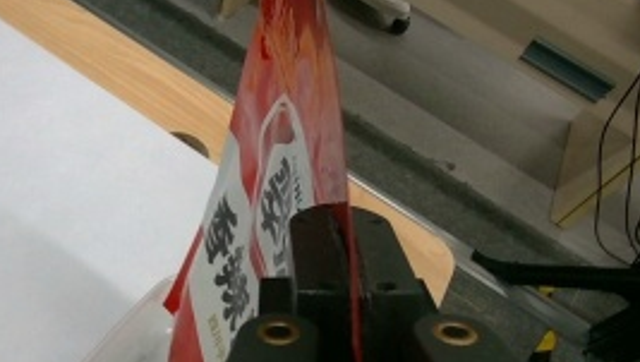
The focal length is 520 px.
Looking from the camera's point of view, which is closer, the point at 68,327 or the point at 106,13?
the point at 68,327

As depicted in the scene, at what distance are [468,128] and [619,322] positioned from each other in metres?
0.69

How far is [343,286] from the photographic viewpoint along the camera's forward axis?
0.266 feet

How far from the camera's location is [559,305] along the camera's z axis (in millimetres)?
1298

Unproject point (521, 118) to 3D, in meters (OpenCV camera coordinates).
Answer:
(0.663, -0.203, 1.779)

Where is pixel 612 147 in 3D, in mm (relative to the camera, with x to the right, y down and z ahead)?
(709, -79, 1313)

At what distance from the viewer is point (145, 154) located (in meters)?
0.39

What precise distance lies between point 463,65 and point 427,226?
2.556ft

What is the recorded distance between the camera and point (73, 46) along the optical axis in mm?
467

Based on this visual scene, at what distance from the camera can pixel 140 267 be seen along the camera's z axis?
33.4 centimetres

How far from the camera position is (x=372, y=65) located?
5.521 feet

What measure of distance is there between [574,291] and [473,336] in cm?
144.8

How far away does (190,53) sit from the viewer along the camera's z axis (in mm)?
1465

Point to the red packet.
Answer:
(293, 109)

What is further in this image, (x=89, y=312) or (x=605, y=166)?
(x=605, y=166)

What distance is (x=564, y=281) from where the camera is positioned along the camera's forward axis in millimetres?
1201

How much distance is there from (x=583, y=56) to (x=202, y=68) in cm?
94.8

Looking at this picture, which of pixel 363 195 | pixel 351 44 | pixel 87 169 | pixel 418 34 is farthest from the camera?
pixel 418 34
